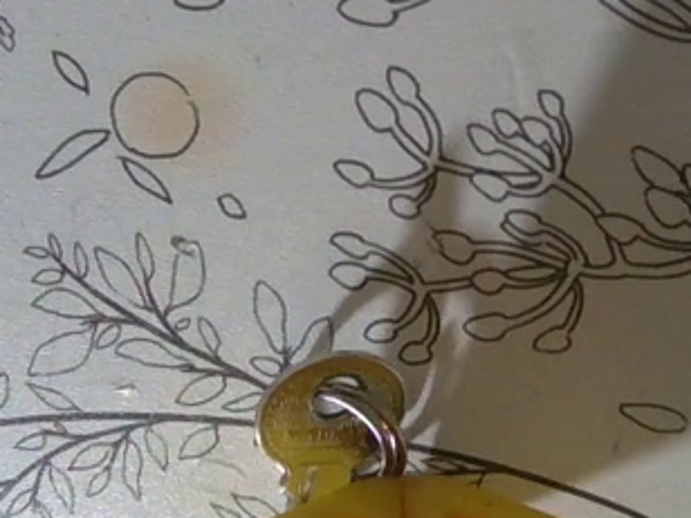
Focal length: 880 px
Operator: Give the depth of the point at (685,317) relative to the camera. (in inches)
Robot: About 3.3 in.
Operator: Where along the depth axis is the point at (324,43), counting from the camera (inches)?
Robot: About 3.2 in.
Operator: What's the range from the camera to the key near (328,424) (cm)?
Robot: About 9.4 cm.
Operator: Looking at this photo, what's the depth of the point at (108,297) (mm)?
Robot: About 95 mm.
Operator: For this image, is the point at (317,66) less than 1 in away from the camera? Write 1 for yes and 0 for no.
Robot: 0
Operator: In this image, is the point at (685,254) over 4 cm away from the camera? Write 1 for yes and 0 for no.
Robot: 1
